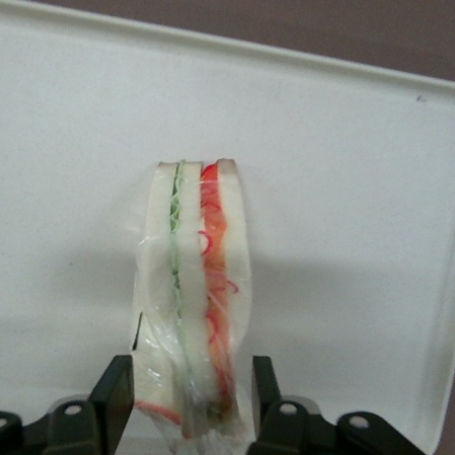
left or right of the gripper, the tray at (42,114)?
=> left
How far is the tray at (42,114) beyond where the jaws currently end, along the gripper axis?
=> approx. 7.6 cm
